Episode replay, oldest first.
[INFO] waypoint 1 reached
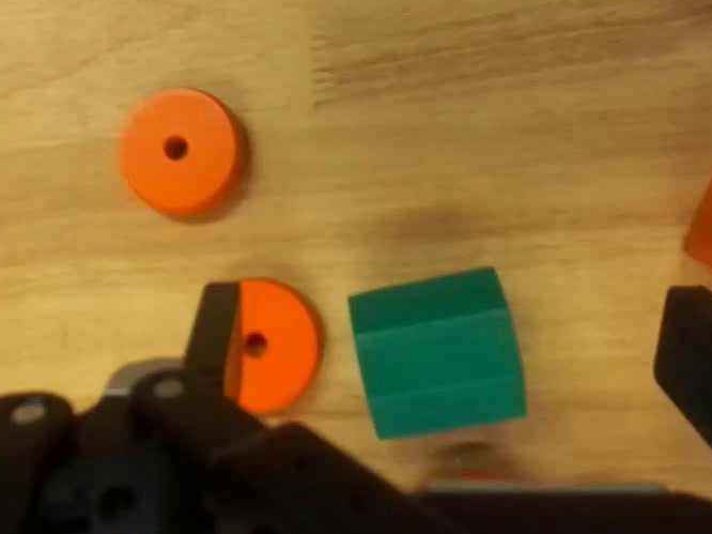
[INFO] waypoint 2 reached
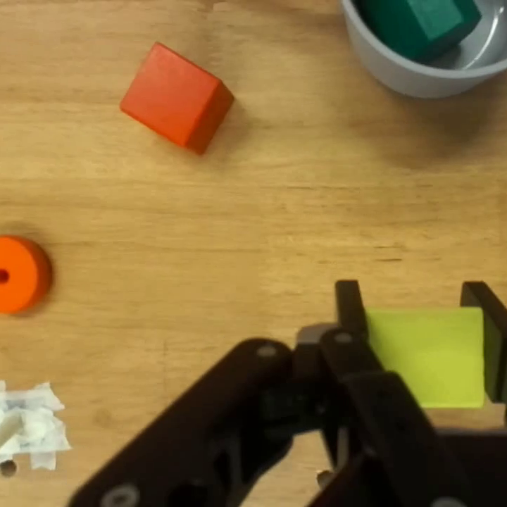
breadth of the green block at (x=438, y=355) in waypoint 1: 3.8 centimeters
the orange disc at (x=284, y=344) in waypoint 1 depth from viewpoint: 21.5 centimeters
